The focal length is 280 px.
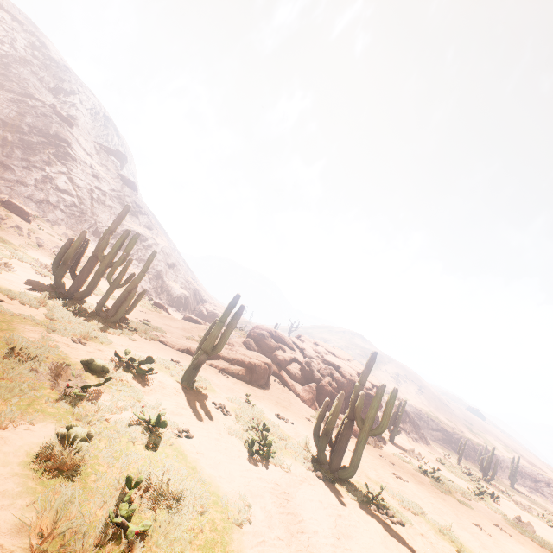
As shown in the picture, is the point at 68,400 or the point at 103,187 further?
the point at 103,187

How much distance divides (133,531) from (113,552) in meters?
0.21

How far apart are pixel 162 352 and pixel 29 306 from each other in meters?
5.00

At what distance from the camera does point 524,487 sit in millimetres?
47031

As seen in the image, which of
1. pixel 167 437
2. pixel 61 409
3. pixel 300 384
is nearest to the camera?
pixel 61 409

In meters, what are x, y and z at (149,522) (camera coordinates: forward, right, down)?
(3.11, -1.42, 2.76)

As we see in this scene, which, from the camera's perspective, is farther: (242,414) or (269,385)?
(269,385)

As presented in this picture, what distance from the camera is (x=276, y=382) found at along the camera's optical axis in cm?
1844

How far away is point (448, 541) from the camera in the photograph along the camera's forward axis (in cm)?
768

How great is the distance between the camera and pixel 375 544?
18.2 ft

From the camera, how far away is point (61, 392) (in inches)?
193

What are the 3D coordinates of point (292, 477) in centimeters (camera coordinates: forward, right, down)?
(662, 38, 481)

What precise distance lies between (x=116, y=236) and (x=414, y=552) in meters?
46.9

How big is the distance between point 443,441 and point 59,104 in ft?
336

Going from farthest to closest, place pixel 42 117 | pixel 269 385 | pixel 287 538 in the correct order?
pixel 42 117 → pixel 269 385 → pixel 287 538

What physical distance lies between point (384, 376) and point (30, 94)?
9276 centimetres

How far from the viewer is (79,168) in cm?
4441

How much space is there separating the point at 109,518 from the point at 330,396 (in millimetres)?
17595

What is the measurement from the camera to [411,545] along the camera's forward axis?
6.29 meters

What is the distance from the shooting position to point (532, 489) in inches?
1847

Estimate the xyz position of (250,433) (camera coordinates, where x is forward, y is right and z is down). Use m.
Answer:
(7.30, -0.70, 4.14)

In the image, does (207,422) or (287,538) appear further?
(207,422)

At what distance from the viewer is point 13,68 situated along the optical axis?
5225 centimetres
